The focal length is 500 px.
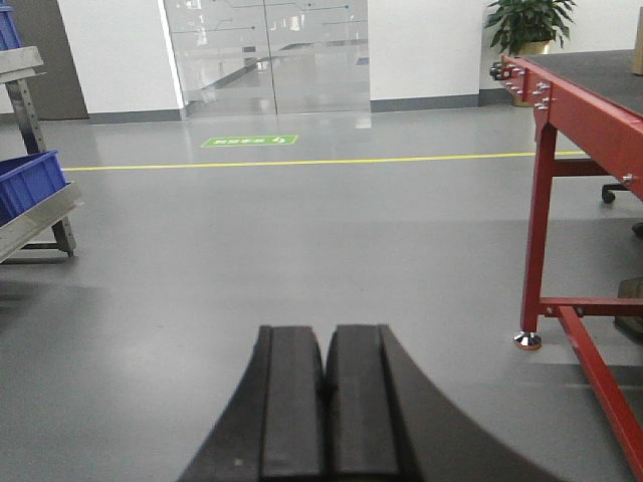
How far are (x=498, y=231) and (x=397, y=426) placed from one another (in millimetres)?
2189

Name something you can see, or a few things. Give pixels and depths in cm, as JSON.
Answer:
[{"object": "red-framed table", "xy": [563, 111], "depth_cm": 115.5}]

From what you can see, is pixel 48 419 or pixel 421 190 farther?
pixel 421 190

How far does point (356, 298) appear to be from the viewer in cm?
176.9

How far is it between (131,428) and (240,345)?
390 millimetres

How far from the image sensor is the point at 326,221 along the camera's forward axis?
94.21 inches

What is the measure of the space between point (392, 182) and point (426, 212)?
0.469 meters

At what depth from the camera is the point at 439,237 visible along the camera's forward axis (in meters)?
2.146

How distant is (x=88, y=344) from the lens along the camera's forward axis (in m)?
1.657

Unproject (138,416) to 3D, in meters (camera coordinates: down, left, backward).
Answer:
(0.517, 0.494, -1.352)

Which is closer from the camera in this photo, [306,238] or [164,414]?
[164,414]

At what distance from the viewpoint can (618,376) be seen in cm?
133.6

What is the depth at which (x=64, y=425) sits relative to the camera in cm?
134.3

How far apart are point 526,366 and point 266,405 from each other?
1476 millimetres

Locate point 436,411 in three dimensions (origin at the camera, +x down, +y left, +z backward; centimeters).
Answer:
(3.3, -2.0, -8.9)

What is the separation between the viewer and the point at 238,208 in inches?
104.06

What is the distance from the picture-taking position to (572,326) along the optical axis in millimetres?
1341

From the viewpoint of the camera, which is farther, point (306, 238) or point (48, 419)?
point (306, 238)
